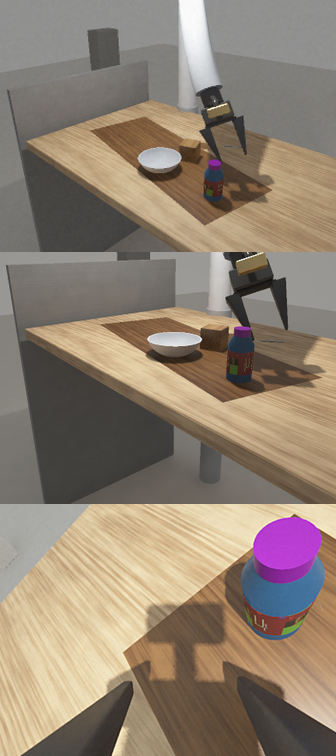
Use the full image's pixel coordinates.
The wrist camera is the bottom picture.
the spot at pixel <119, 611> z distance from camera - 25.2 cm
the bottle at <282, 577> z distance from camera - 9.6 cm
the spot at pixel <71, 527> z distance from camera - 35.1 cm
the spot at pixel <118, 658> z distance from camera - 23.2 cm
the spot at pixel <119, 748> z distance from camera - 19.9 cm
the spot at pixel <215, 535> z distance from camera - 22.9 cm
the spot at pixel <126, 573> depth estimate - 26.7 cm
